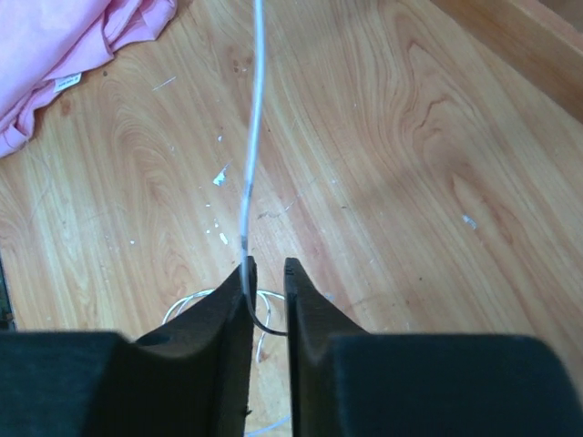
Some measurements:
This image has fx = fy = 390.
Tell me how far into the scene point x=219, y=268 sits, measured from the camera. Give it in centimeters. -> 26.5 cm from the camera.
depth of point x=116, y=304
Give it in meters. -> The camera is 0.293 m from point x=116, y=304.
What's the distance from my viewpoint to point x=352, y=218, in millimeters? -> The depth is 236 mm.
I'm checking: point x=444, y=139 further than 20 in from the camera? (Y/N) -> N.
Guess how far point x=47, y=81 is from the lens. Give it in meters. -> Looks like 0.335 m.
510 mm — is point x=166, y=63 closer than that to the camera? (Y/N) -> Y.
